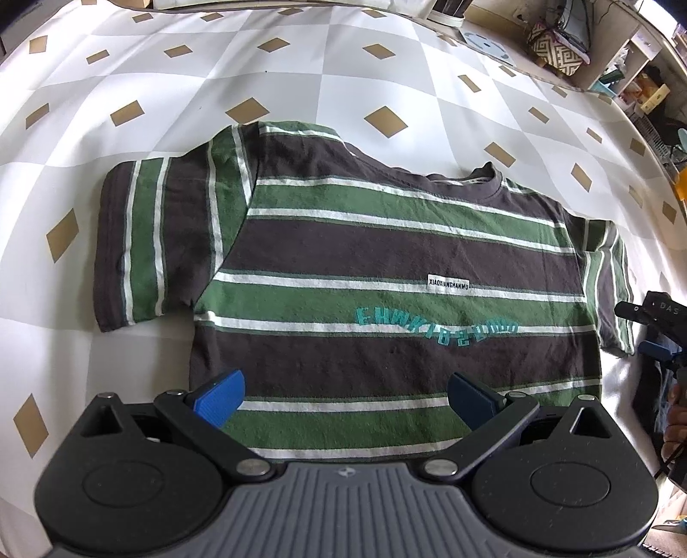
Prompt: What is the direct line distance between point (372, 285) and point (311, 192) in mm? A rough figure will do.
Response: roughly 86 mm

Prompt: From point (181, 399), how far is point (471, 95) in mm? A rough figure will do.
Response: roughly 564 mm

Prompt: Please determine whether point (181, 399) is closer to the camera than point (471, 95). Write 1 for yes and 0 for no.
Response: 1

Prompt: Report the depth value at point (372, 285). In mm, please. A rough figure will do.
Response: roughly 230 mm

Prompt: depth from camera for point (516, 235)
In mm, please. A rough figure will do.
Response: roughly 273 mm

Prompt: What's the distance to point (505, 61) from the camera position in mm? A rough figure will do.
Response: roughly 1000 mm

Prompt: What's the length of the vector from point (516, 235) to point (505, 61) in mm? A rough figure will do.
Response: roughly 1350 mm

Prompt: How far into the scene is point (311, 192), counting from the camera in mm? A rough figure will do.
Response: roughly 239 mm

